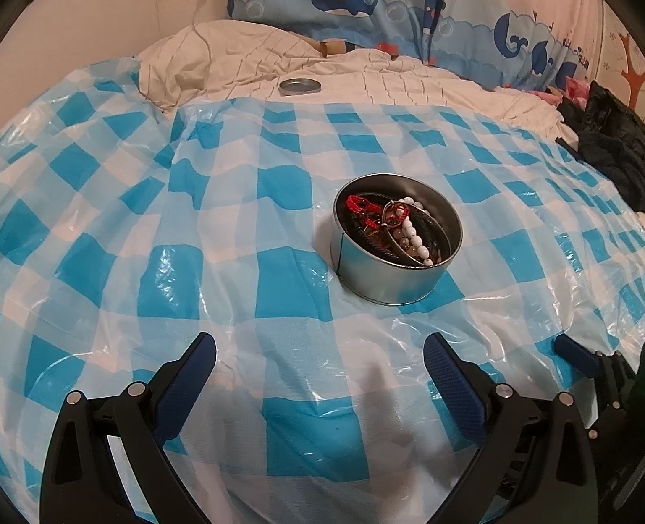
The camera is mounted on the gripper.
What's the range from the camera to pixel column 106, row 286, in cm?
about 17 cm
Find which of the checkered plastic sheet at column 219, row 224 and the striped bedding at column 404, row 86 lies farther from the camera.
the striped bedding
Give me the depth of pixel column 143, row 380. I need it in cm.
about 13 cm
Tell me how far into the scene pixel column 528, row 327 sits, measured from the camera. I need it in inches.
about 6 in
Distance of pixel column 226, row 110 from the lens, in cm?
about 31 cm
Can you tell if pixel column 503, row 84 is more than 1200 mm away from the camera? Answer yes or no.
no
